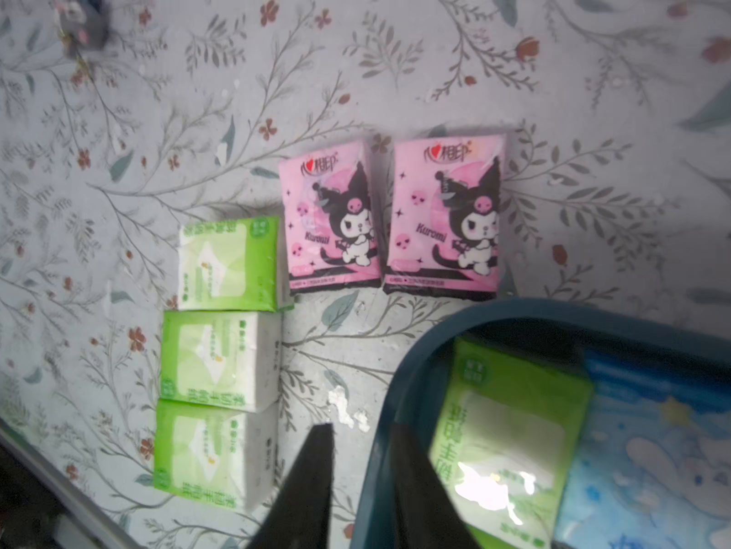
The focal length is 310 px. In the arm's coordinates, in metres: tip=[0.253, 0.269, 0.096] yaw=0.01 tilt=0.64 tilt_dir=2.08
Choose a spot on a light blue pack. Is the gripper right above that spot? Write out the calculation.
Light blue pack: pixel (666, 452)
Spot straight below the gripper: (369, 435)
Offset right in the image ≈ 0.095 m
Offset up in the image ≈ -0.007 m
Image right, in the arm's axes = (cos(yaw), sin(yaw)) = (cos(0.01), sin(0.01)) = (1.000, 0.010)
Image up, in the arm's axes = (-sin(yaw), cos(yaw)) = (-0.010, 1.000)
Move = offset right · image right + offset up · image up = 0.095 · (1.000, 0.010) + (-0.007) · (-0.010, 1.000) = (0.095, -0.006) m
Goal = tip + move = (0.253, 0.269) + (0.095, -0.006) = (0.348, 0.263) m
Distance to move = √(0.095² + (-0.006)²) = 0.095 m
Lined up (within 0.02 m)? 0.095 ≥ 0.02, so no
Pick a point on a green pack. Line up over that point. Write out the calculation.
Green pack: pixel (510, 428)
Spot straight below the gripper: (369, 435)
Offset right in the image ≈ 0.046 m
Offset up in the image ≈ -0.004 m
Image right, in the arm's axes = (cos(yaw), sin(yaw)) = (cos(0.01), sin(0.01)) = (1.000, 0.010)
Image up, in the arm's axes = (-sin(yaw), cos(yaw)) = (-0.010, 1.000)
Move = offset right · image right + offset up · image up = 0.046 · (1.000, 0.010) + (-0.004) · (-0.010, 1.000) = (0.046, -0.004) m
Goal = tip + move = (0.253, 0.269) + (0.046, -0.004) = (0.299, 0.265) m
Distance to move = √(0.046² + (-0.004)²) = 0.046 m
Lined up before moving (within 0.02 m)? 0.046 ≥ 0.02, so no
